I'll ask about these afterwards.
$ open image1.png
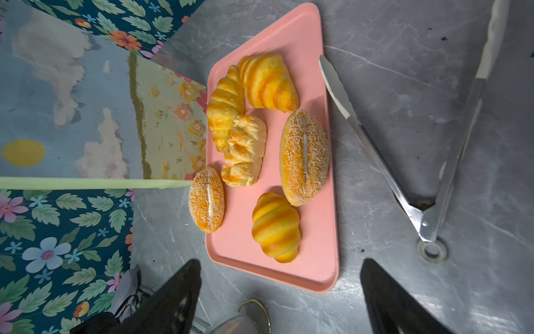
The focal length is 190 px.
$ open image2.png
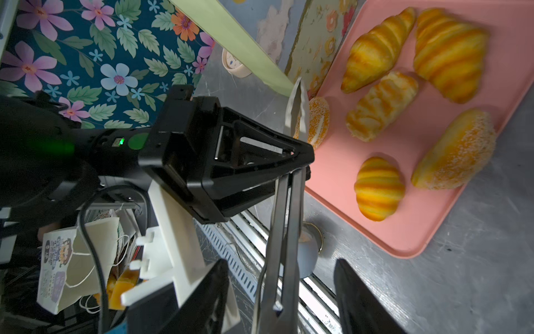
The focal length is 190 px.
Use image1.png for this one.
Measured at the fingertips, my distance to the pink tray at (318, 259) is 173 millimetres.
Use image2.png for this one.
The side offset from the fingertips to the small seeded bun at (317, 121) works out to 74 millimetres right.
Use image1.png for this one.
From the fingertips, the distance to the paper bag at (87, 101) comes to 335 millimetres.
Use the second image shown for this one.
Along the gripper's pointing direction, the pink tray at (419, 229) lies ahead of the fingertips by 141 millimetres.
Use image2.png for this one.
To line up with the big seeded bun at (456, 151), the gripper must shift right.
